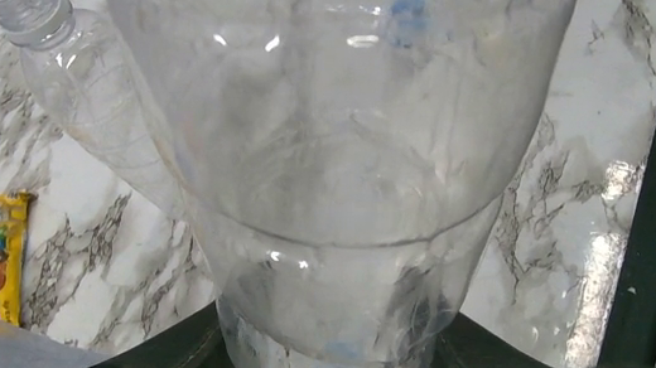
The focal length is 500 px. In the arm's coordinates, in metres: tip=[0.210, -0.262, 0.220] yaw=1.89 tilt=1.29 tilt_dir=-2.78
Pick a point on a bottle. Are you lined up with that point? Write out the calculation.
Bottle: pixel (72, 61)
Going straight down, the gripper lands at: (395, 366)
Gap right in the image ~ -0.138 m
Gap up in the image ~ 0.124 m
Image right, in the arm's axes = (cos(yaw), sin(yaw)) = (cos(1.89), sin(1.89)) = (-0.314, 0.949)
Image up, in the arm's axes = (-sin(yaw), cos(yaw)) = (-0.949, -0.314)
Move = gap right * image right + gap up * image up = -0.138 * (-0.314, 0.949) + 0.124 * (-0.949, -0.314) = (-0.074, -0.170) m
New position = tip + move = (0.210, -0.262) + (-0.074, -0.170) = (0.136, -0.432) m
Length of the move = sqrt((-0.074)**2 + (-0.170)**2) = 0.185 m
Lined up (within 0.02 m)? 0.185 >= 0.02, so no
